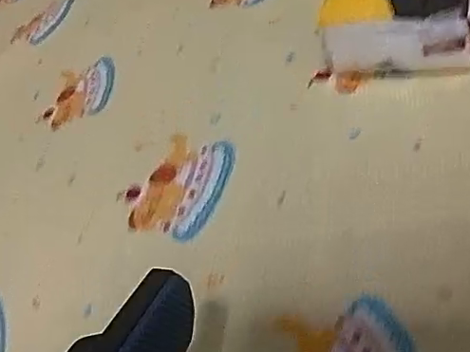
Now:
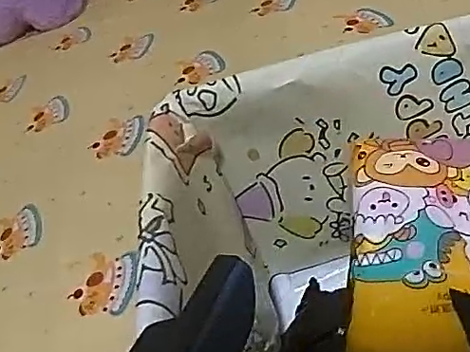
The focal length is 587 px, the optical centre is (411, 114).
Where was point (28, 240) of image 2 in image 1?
out of view
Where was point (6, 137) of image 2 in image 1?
out of view
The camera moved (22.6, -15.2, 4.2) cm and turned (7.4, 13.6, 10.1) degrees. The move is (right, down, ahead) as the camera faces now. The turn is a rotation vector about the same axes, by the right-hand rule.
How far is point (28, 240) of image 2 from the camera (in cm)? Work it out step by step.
In image 1: out of view, so can't triangulate
Depth by eye ≈ 26.2 cm
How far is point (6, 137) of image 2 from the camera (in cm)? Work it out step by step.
In image 1: out of view, so can't triangulate
Depth by eye ≈ 34.1 cm
